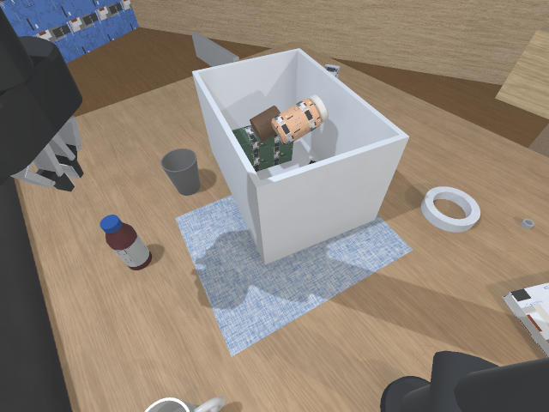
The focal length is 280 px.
For the bottle at [125, 243] and the cylinder at [264, 124], which is farther from the camera?
cylinder
For the cup at [184, 177] and the spot at [211, 327], which is farther from the camera?
cup at [184, 177]
For the spot at [509, 251] and the spot at [308, 138], which is farther from the camera?
spot at [308, 138]
For the spot at [259, 98] and the spot at [66, 249], which is farther from the camera?
spot at [259, 98]
For the spot at [55, 100] and the spot at [5, 57], which is farther from the camera?
spot at [55, 100]
Give an estimate of the distance between the cylinder at [264, 124] and the bottle at [125, 243]. (in inches) Number only.
13.8
